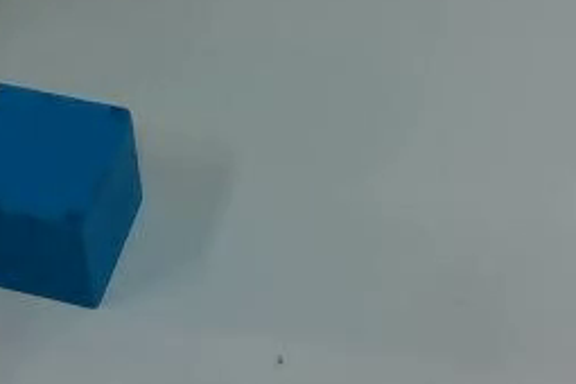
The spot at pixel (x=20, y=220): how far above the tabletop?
1.7 inches
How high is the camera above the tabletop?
15.1 inches
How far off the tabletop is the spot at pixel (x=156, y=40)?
0.0 inches
